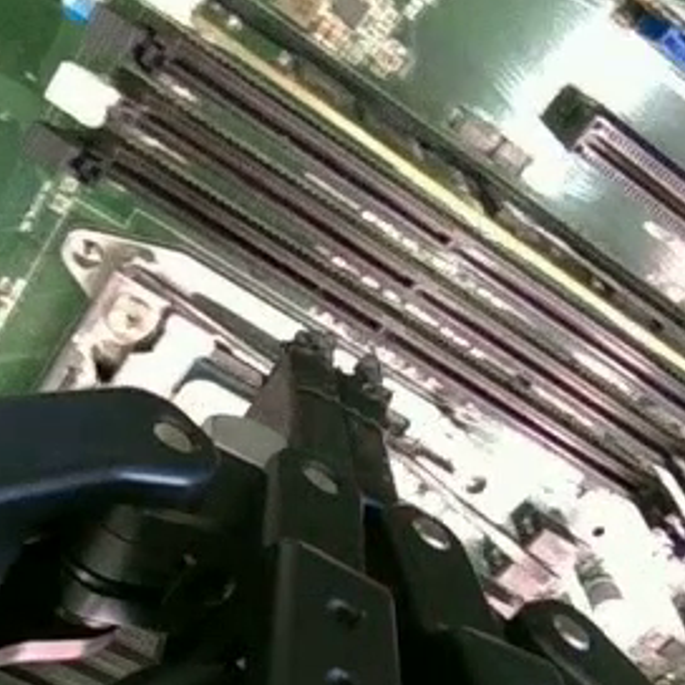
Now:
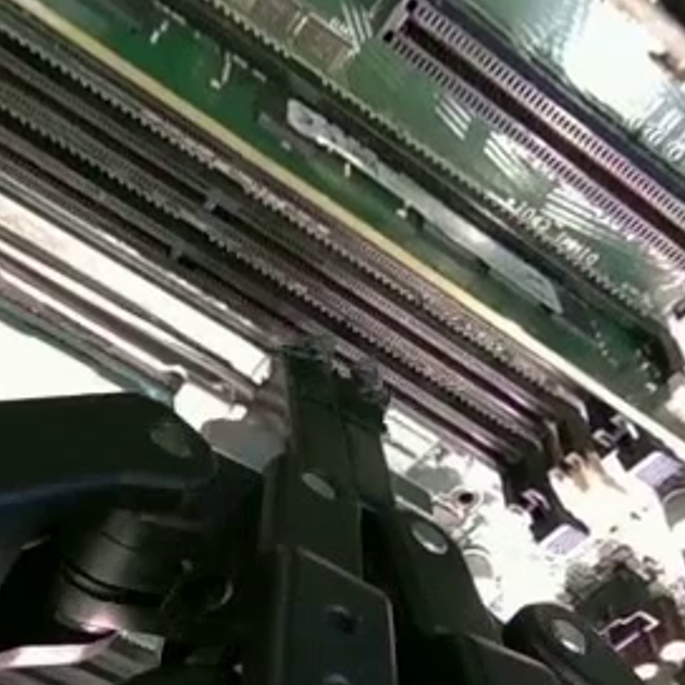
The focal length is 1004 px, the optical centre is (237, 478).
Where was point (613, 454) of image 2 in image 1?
out of view
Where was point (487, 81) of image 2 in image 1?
[647, 179]
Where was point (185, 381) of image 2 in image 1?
hidden
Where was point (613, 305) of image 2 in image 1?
out of view
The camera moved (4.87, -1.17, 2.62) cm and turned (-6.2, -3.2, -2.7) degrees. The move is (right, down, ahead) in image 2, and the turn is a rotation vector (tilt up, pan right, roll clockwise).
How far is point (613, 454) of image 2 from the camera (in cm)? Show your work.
Same point in image 1: out of view, so can't triangulate
Depth ~ 16.6 cm
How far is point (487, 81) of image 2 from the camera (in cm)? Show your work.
Same point in image 1: (647, 179)
Lens distortion: small
With the camera's turn undone = (647, 179) rotated by (6.2, 3.2, 2.7) degrees = (749, 69)
Parallax in x = 749 - 487 = 262 px
Pixels from centre = 749 - 237 = 512 px
Depth = (focal length * move right - pixels from centre * move ahead) / parallax = (1004 * 4.87 - 512 * 2.62) / 262 = (4889.48 - 1341.44) / 262 = 3548.04 / 262 = 13.5 cm
